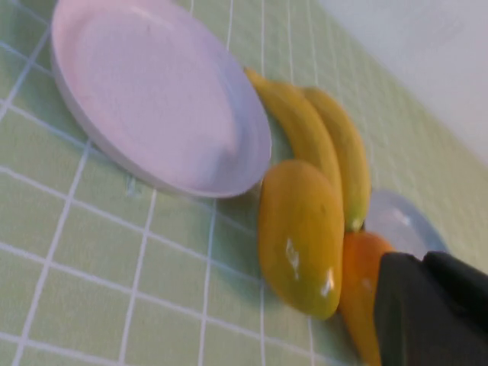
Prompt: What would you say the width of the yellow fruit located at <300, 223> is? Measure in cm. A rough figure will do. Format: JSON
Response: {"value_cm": 6}

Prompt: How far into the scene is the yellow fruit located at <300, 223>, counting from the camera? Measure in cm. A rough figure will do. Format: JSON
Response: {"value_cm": 30}

